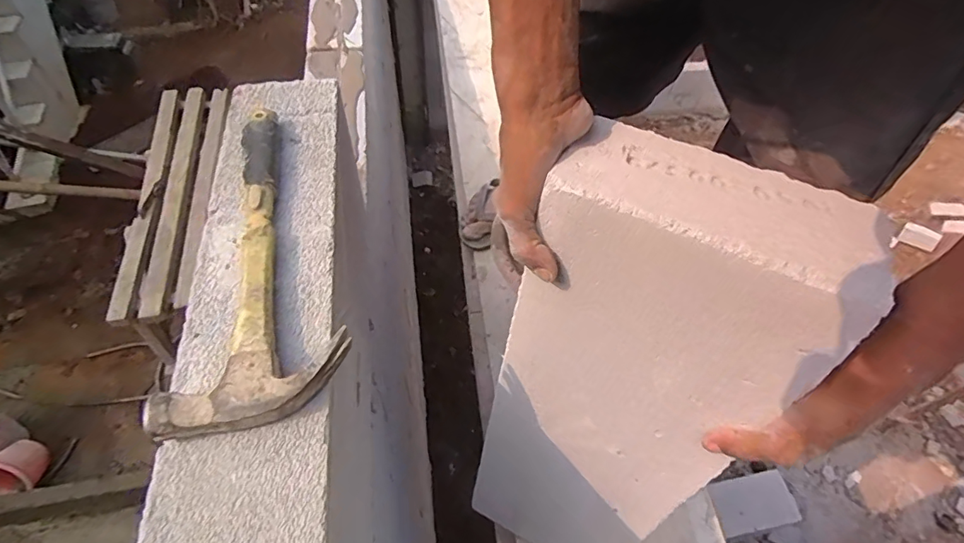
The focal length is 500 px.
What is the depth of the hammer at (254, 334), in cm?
36.9
